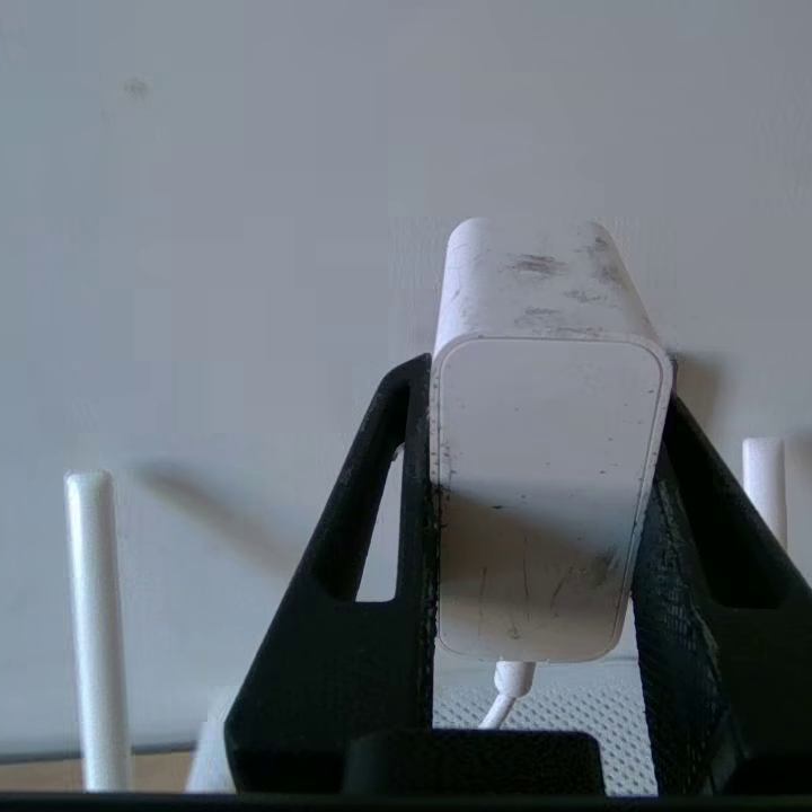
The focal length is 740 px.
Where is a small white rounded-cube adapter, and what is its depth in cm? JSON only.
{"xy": [545, 496], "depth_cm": 10.3}
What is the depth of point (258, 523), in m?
0.29
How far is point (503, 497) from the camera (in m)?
0.10
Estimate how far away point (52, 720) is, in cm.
33.1
